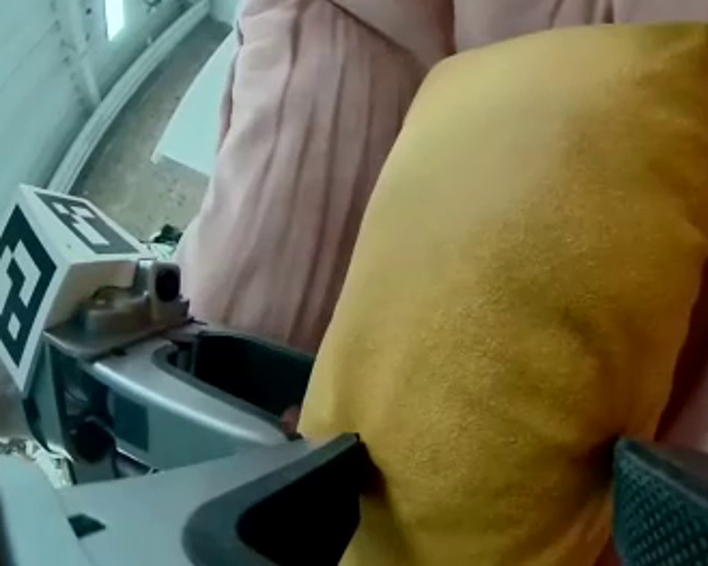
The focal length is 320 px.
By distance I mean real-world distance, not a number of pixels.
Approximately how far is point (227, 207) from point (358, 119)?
11.5 centimetres

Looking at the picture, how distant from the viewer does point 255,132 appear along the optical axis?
0.827 feet

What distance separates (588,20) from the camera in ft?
0.413

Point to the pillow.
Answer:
(528, 371)

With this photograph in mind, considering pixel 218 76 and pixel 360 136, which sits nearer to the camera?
pixel 360 136

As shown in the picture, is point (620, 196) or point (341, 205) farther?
point (341, 205)

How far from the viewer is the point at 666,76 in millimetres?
57

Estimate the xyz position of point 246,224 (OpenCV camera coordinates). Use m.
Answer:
(-0.078, -0.040, 0.246)

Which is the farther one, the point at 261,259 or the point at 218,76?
the point at 218,76

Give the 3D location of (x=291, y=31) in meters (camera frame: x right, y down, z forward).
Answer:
(-0.065, -0.198, 0.241)

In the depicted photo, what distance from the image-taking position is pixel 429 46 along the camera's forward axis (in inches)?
8.61

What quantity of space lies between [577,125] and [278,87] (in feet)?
0.773

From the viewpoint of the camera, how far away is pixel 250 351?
0.206 meters

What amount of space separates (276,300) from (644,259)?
22.4 centimetres

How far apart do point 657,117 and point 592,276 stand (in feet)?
0.180

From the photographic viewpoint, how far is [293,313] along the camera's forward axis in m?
0.245

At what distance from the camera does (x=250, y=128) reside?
0.837ft

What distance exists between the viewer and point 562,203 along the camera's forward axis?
0.242 feet
